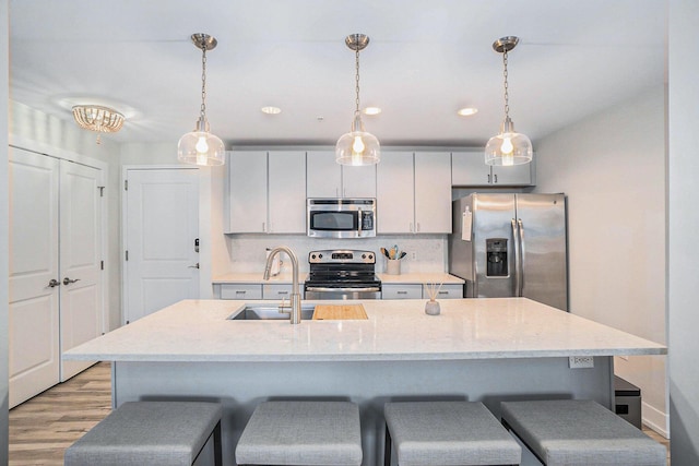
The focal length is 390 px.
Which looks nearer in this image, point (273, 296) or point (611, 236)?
point (611, 236)

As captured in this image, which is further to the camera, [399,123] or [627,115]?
[399,123]

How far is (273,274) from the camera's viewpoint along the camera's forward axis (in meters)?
3.97

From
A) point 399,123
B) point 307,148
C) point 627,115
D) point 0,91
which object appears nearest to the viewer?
point 0,91

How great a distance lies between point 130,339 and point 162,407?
0.97 ft

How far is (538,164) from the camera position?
13.1ft

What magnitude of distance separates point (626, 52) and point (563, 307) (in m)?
2.15

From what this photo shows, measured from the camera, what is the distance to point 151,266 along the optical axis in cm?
411

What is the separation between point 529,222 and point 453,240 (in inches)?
31.7

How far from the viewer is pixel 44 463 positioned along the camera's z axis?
2223 millimetres

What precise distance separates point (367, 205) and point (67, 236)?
2.70 m

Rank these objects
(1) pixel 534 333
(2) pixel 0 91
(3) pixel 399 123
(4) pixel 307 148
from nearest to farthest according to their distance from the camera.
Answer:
(2) pixel 0 91
(1) pixel 534 333
(3) pixel 399 123
(4) pixel 307 148

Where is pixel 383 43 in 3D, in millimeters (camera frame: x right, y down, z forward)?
(176, -972, 1994)

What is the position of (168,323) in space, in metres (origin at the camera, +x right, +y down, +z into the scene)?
(-0.86, 0.43, 1.84)

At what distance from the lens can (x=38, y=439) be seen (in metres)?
2.47

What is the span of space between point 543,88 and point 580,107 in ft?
1.93

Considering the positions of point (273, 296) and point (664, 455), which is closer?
point (664, 455)

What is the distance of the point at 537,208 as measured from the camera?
3.46m

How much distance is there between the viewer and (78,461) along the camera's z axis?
122 cm

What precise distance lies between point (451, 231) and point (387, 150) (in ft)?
3.62

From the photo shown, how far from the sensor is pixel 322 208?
3.88 metres

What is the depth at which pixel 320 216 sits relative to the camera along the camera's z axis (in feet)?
12.8

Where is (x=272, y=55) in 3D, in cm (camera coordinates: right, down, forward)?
(-42, -97, 213)
